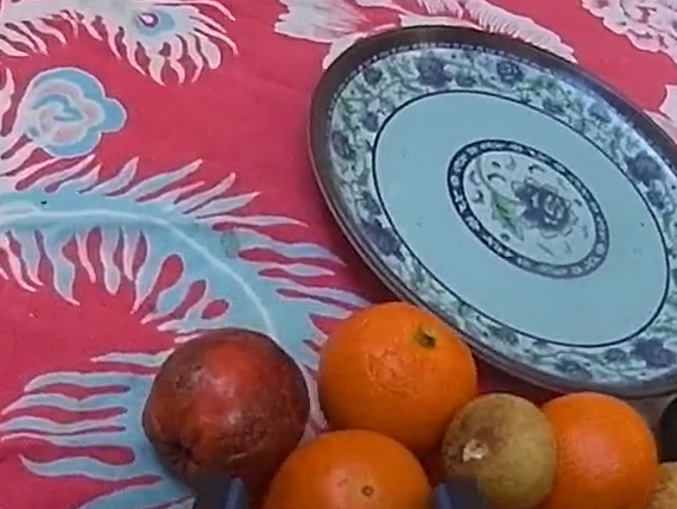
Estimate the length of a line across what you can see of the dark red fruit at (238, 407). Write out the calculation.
True size ≈ 3.0 cm
Edge pixels: (154, 381), (305, 429)
Size in the image = √((305 - 154)² + (429 - 381)²) = 158 px
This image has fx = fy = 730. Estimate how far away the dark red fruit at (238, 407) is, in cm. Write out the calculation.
Depth = focal length · true size / size in the image = 730 · 3.0 / 158 = 13.9 cm
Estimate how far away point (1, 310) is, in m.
0.156
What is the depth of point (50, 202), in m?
0.177
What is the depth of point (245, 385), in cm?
13.1
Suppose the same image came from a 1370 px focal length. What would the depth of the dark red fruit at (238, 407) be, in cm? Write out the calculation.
Depth = focal length · true size / size in the image = 1370 · 3.0 / 158 = 26.0 cm
